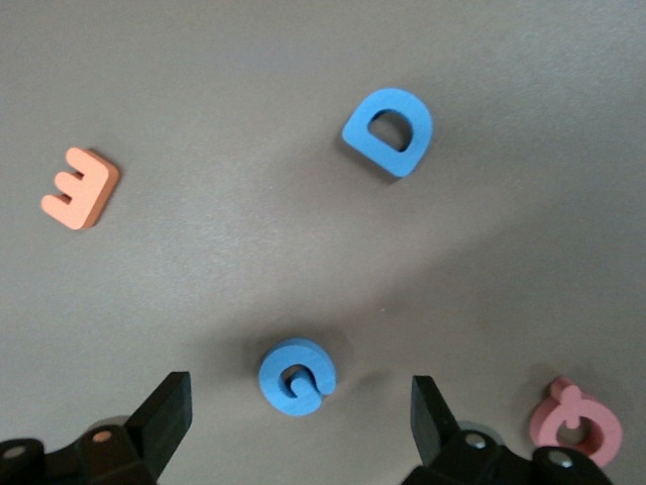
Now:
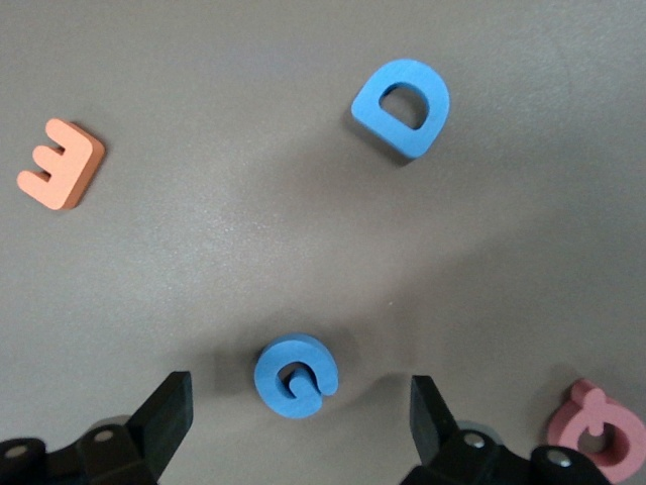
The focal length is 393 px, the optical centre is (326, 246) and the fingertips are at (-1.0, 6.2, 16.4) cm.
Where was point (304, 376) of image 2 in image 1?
[304, 377]
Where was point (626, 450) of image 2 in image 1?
[601, 441]
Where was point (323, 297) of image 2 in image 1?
[321, 305]
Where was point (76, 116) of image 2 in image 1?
[92, 143]
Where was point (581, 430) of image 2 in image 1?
[559, 424]
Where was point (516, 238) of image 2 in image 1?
[497, 248]
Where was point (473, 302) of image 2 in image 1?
[459, 307]
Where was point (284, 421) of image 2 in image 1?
[286, 418]
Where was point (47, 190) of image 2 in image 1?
[68, 212]
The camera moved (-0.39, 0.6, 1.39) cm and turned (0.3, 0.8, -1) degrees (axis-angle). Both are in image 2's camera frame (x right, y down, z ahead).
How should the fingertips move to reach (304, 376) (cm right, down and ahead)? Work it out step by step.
In image 1: (304, 377)
Lens distortion: small
Corrected for the turn = (304, 377) rotated by (-0.3, -0.8, 1) degrees = (296, 379)
Shift in x = 296 - 304 = -8 px, too small to triangulate
Depth by eye ≈ 15.3 cm
Right of the camera = (x - centre x) × depth / focal length = (304 - 326) × 15.3 / 393 = -0.9 cm
Down from the camera = (y - centre y) × depth / focal length = (376 - 246) × 15.3 / 393 = 5.1 cm
Offset = (right, down, depth) - fingertips = (-0.9, 5.1, 15.3) - (-1.0, 6.2, 16.4) = (0.1, -1.1, -1.1) cm
Is that point where the fingertips would close? maybe
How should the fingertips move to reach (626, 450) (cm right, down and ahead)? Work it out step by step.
In image 1: (601, 441)
Lens distortion: small
Corrected for the turn = (601, 441) rotated by (-0.3, -0.8, 1) degrees = (590, 446)
Shift in x = 590 - 626 = -36 px
Pixels from centre = 590 - 326 = 264 px
Depth = (focal length × move right - pixels from centre × move ahead) / shift = (393 × (-0.39) - 264 × 1.39) / (-36) = (-153.27 - 366.96) / (-36) = -520.23 / (-36) = 14.5 cm
Right of the camera = (x - centre x) × depth / focal length = (626 - 326) × 14.5 / 393 = 11.1 cm
Down from the camera = (y - centre y) × depth / focal length = (450 - 246) × 14.5 / 393 = 7.5 cm
Offset = (right, down, depth) - fingertips = (11.1, 7.5, 14.5) - (-1.0, 6.2, 16.4) = (12.1, 1.3, -1.9) cm
Is that point where the fingertips would close? no
